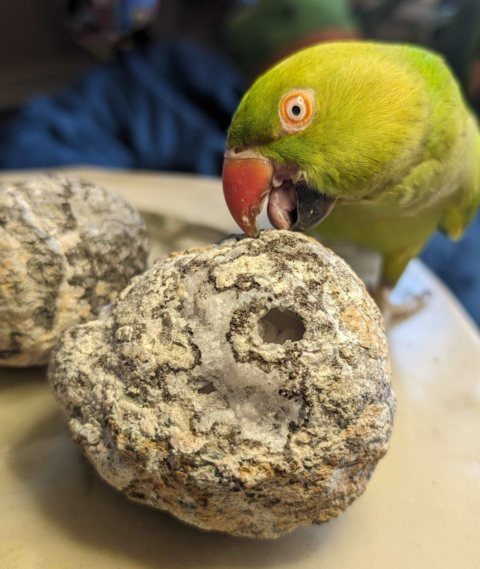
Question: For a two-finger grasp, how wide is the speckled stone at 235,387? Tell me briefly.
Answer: I'd say 0.077 metres.

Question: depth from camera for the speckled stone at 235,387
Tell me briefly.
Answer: Roughly 0.184 metres from the viewpoint.

